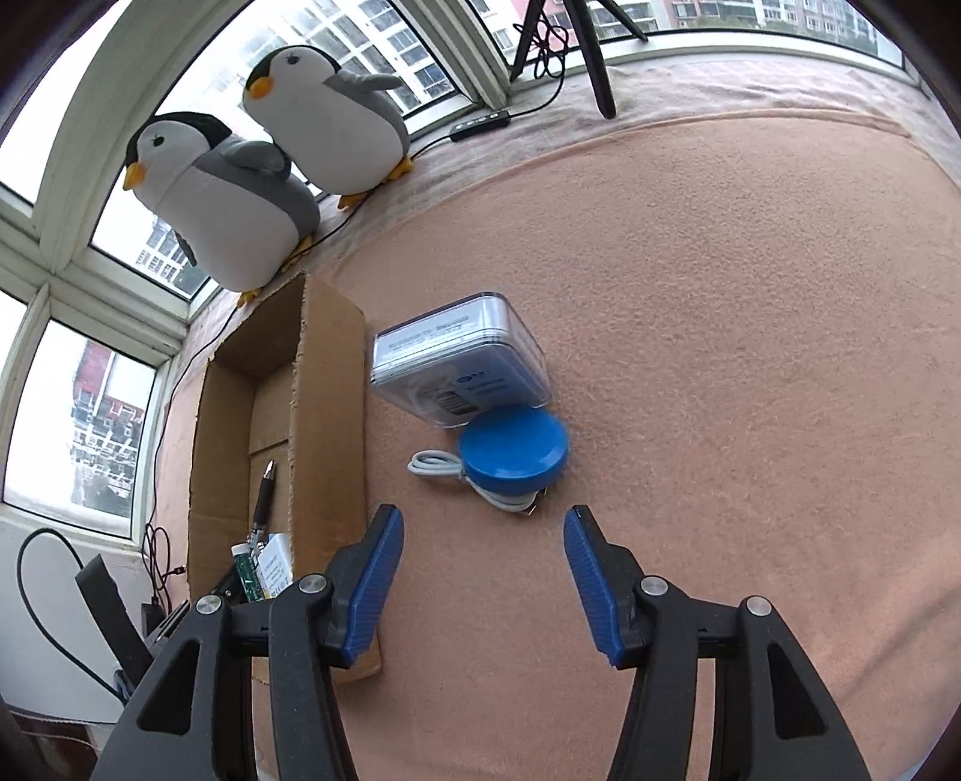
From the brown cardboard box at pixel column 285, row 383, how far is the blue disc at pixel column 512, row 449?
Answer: Measured point to point, the brown cardboard box at pixel column 285, row 383 and the blue disc at pixel column 512, row 449 are 0.235 m apart.
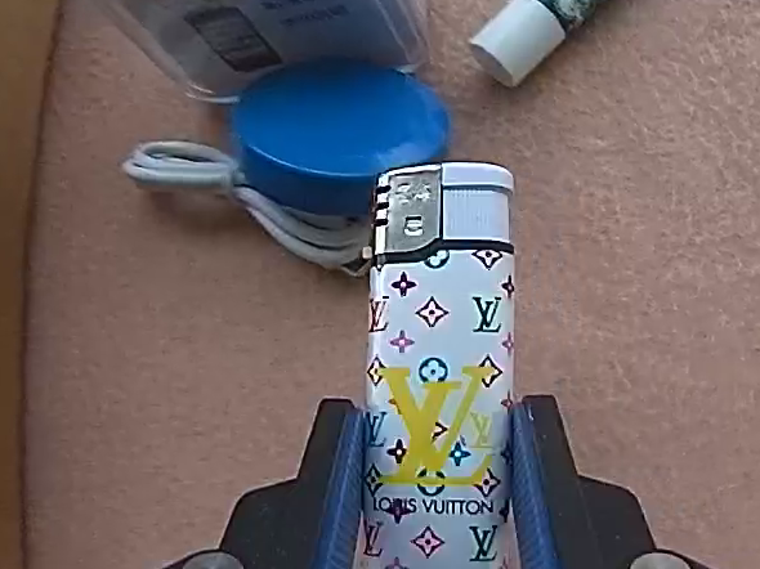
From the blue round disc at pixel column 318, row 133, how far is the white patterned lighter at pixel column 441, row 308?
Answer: Measured point to point, the blue round disc at pixel column 318, row 133 and the white patterned lighter at pixel column 441, row 308 are 0.067 m apart.
